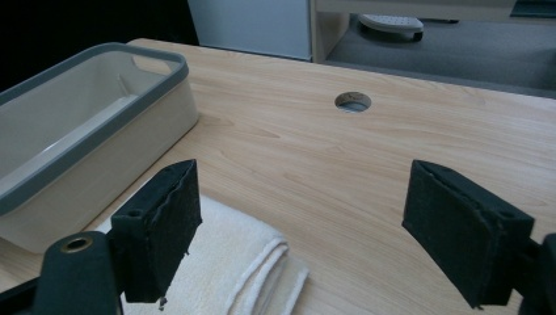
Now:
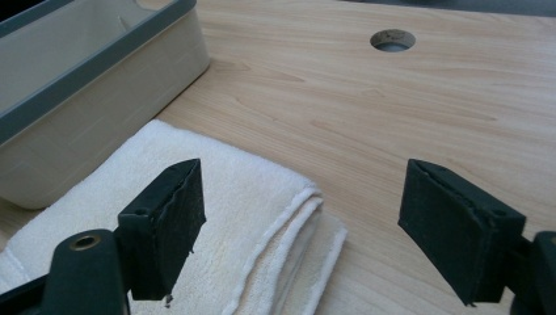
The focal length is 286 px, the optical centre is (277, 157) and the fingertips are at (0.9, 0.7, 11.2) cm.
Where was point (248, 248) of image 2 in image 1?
[230, 287]
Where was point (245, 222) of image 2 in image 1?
[228, 266]
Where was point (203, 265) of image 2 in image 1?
[194, 301]
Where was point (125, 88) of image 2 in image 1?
[127, 146]
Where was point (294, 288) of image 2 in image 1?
out of view
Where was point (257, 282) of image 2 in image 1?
[236, 314]
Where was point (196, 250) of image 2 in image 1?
[188, 288]
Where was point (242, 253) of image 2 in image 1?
[225, 291]
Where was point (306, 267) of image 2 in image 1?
[274, 300]
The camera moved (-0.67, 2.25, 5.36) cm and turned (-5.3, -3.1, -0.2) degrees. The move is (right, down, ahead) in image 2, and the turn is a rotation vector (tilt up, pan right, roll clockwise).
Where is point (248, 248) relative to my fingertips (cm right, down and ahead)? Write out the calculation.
In image 1: (230, 287)
Lens distortion: small
With the camera's turn undone = (230, 287) rotated by (5.3, 3.1, 0.2) degrees = (247, 255)
Shift in y = 255 − 248 = 7 px, too small to triangulate
Depth by eye ≈ 14.7 cm
Right of the camera = (x − centre x) × depth / focal length = (248 − 277) × 14.7 / 286 = -1.5 cm
Down from the camera = (y − centre y) × depth / focal length = (248 − 157) × 14.7 / 286 = 4.7 cm
From the fingertips = (right, down, depth) − fingertips = (-1.5, 4.7, 14.7) − (0.9, 0.7, 11.2) = (-2.4, 4.0, 3.5) cm
Between the fingers? no
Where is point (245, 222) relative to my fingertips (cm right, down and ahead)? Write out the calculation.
In image 1: (228, 266)
Lens distortion: small
With the camera's turn undone = (228, 266) rotated by (5.3, 3.1, 0.2) degrees = (245, 236)
Shift in y = 236 − 222 = 14 px
Pixels from centre = 236 − 157 = 79 px
Depth = (focal length × move down − pixels from centre × move ahead) / shift = (286 × 2.25 − 79 × 5.36) / 14 = (643.5 − 423.44) / 14 = 220.06 / 14 = 15.7 cm
Right of the camera = (x − centre x) × depth / focal length = (245 − 277) × 15.7 / 286 = -1.8 cm
Down from the camera = (y − centre y) × depth / focal length = (222 − 157) × 15.7 / 286 = 3.6 cm
From the fingertips = (right, down, depth) − fingertips = (-1.8, 3.6, 15.7) − (0.9, 0.7, 11.2) = (-2.7, 2.9, 4.5) cm
Between the fingers? no
